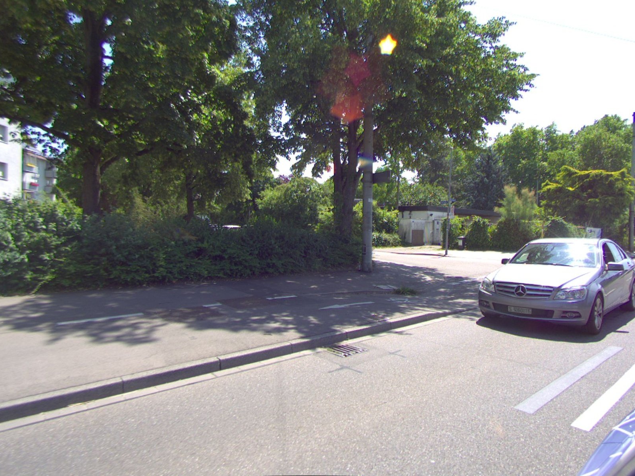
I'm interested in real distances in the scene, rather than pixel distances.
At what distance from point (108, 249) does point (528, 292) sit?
786 centimetres

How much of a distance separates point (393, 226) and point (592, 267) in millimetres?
27242

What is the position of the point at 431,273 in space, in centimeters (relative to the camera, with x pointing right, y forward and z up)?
(412, 1432, -123)

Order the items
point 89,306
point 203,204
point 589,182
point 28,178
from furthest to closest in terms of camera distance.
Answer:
1. point 28,178
2. point 589,182
3. point 203,204
4. point 89,306

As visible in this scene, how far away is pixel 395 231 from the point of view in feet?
111

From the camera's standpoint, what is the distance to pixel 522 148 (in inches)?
2899

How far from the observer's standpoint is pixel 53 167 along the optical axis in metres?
12.5

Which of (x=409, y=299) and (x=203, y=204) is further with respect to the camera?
(x=203, y=204)

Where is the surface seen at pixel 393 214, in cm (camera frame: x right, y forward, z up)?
(633, 3316, 187)

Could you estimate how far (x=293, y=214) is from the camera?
1548 inches

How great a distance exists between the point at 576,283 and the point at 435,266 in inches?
421

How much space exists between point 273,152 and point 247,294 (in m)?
7.55

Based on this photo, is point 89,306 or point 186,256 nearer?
point 89,306

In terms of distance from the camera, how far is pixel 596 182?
30745 millimetres

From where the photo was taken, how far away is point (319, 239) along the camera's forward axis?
12117 mm

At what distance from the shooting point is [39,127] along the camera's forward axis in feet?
38.3

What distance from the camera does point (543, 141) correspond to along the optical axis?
78.0m

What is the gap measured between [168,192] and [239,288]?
67.5ft

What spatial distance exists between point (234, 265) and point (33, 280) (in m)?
4.21

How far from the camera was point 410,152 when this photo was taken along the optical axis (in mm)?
18787

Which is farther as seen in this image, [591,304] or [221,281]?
[221,281]

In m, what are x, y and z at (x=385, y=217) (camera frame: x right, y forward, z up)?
(5.84, 33.92, 1.71)

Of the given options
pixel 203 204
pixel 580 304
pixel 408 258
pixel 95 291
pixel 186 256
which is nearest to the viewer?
pixel 580 304
